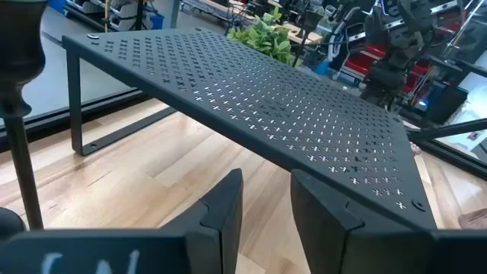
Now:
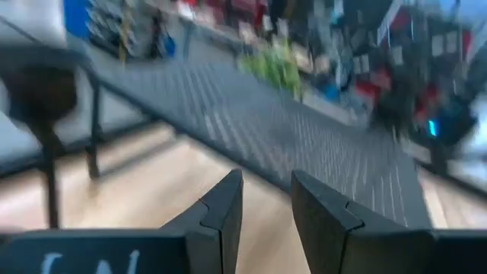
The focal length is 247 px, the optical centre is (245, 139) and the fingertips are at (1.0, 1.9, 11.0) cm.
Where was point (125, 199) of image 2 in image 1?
[113, 175]
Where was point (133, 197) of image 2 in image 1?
[122, 172]
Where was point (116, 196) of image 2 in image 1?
[103, 172]
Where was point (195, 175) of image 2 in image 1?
[190, 148]
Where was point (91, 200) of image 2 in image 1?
[76, 177]
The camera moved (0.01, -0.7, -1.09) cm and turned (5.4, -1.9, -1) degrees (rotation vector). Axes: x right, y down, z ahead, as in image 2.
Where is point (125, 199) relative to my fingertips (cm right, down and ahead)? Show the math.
Match in image 1: (113, 175)
Lens distortion: small
With the camera's turn undone = (113, 175) rotated by (-5.4, 1.9, 1) degrees = (120, 196)
Shift in x = 120 - 125 = -5 px, too small to triangulate
Depth by eye ≈ 28.6 cm
Right of the camera ≈ -14.0 cm
Down from the camera ≈ 7.1 cm
From the fingertips = (right, down, depth) - fingertips = (-14.0, 7.1, 28.6) - (1.0, 1.9, 11.0) = (-15.0, 5.2, 17.6) cm
Would closing now pinch that exact spot? no
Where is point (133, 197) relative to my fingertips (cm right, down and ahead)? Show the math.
Match in image 1: (122, 172)
Lens distortion: small
With the camera's turn undone = (122, 172) rotated by (-5.4, 1.9, 1) degrees = (129, 193)
Shift in x = 129 - 133 = -4 px, too small to triangulate
Depth by eye ≈ 29.2 cm
Right of the camera = (x - centre x) × depth / focal length = (133 - 245) × 29.2 / 247 = -13.2 cm
Down from the camera = (y - centre y) × depth / focal length = (197 - 139) × 29.2 / 247 = 6.9 cm
From the fingertips = (right, down, depth) - fingertips = (-13.2, 6.9, 29.2) - (1.0, 1.9, 11.0) = (-14.2, 5.0, 18.2) cm
Would closing now pinch that exact spot? no
